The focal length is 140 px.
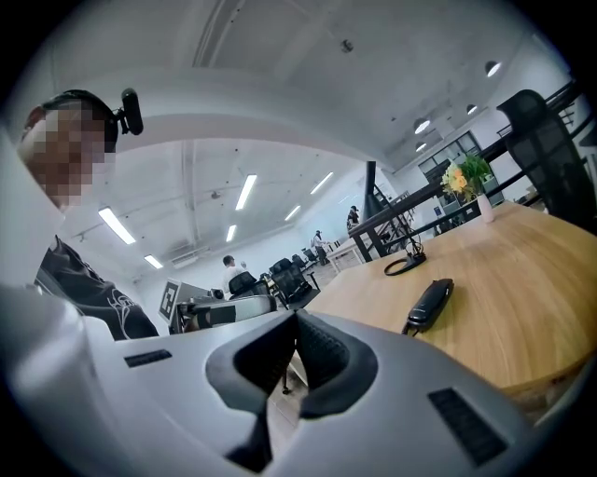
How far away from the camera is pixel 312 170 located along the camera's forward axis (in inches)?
175.78

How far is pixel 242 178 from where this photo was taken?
3.343 meters

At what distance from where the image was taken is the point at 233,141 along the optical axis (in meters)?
2.287

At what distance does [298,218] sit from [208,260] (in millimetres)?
3699

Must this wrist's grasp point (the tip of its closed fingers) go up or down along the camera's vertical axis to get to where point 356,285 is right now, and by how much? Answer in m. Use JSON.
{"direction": "down", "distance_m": 0.192}

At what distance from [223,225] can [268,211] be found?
1.734m

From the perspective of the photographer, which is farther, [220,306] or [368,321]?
[368,321]

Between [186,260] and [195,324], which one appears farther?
[186,260]

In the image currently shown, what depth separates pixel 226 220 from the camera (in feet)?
14.823

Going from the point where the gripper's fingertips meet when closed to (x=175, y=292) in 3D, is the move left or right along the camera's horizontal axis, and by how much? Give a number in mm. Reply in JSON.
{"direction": "left", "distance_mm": 164}

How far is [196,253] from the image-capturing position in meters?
4.230

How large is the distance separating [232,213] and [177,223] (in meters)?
1.759

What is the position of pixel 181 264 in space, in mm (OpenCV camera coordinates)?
(-3846, 780, 3872)

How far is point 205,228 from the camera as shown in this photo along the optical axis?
420.2cm

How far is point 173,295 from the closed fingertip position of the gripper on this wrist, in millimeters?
178

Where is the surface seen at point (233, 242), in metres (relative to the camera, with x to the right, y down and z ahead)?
(-2.412, 0.079, 5.057)

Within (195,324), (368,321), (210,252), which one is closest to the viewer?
(195,324)

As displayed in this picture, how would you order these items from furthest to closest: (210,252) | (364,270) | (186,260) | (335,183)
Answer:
1. (335,183)
2. (210,252)
3. (186,260)
4. (364,270)

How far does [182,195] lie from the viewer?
2.407 metres

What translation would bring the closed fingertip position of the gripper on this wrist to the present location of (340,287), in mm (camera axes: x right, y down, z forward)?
(268, 236, 720)

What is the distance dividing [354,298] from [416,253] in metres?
0.355

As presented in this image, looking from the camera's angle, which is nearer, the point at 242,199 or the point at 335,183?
the point at 242,199

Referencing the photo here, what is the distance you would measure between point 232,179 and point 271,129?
2.569 m

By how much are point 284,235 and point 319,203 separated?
185.0cm

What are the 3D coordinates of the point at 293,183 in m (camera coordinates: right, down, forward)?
(-0.146, -1.978, 4.633)

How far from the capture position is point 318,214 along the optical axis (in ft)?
17.672

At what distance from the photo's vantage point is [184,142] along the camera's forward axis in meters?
1.526
